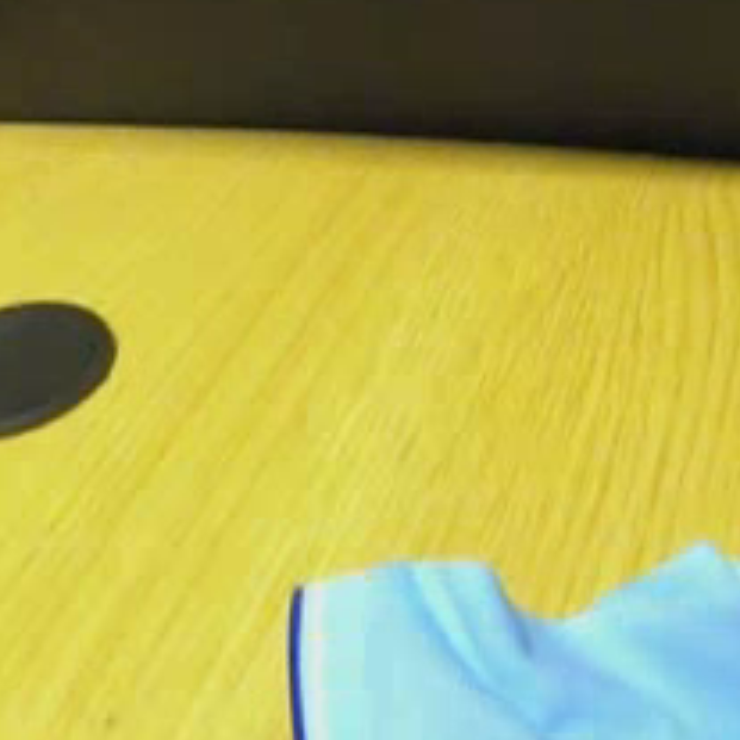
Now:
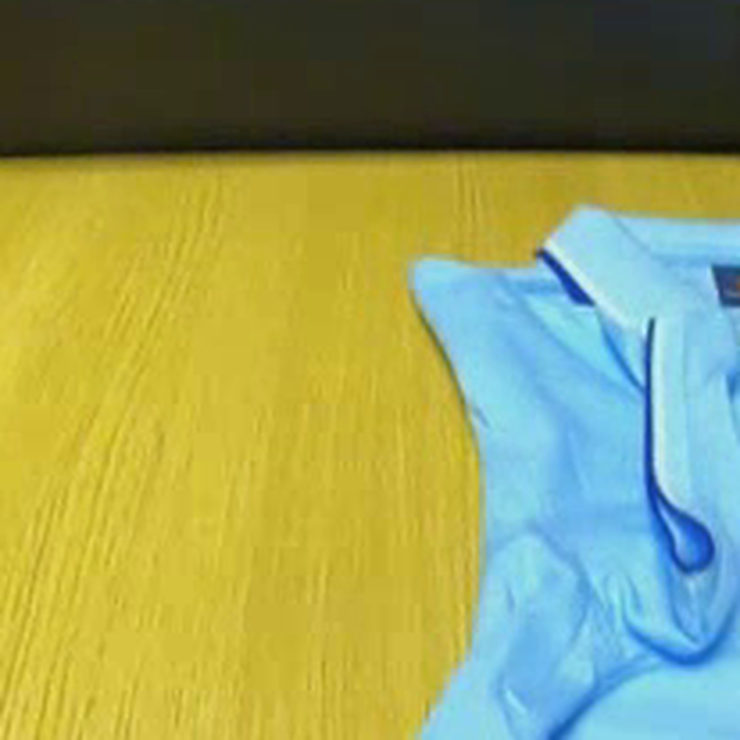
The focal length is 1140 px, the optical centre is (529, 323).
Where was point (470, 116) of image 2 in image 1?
out of view
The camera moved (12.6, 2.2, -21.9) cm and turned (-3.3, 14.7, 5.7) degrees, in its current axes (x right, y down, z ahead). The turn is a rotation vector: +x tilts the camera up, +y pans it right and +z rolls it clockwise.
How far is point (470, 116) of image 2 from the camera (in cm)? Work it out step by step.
Same point in image 1: out of view, so can't triangulate
Estimated depth ≈ 53.7 cm
